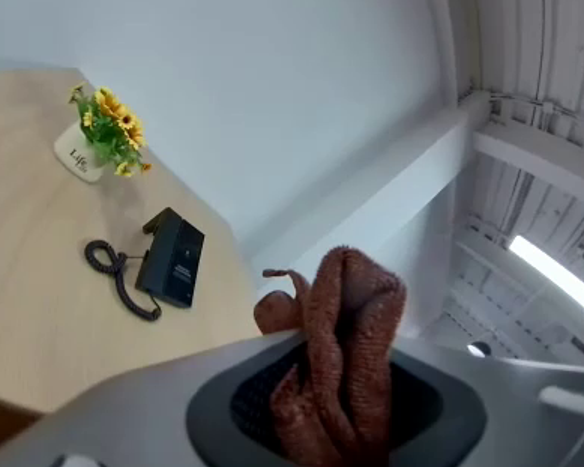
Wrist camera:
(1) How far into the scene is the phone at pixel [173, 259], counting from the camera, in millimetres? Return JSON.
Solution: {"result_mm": 433}
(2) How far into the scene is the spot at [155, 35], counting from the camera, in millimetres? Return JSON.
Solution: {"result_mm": 612}
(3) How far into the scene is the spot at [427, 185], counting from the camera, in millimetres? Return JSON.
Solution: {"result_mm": 1428}
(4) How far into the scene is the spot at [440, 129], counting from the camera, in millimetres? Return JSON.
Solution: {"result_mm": 1264}
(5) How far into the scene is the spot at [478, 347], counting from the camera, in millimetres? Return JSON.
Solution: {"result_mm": 2798}
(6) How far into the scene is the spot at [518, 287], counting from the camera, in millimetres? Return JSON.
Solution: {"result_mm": 2045}
